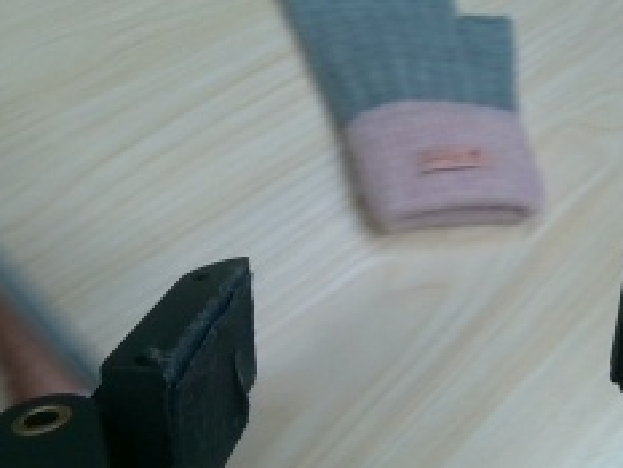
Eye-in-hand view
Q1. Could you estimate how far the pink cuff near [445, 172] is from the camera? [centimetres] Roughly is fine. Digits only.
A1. 24

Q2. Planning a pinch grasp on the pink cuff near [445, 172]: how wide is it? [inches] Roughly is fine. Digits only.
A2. 3

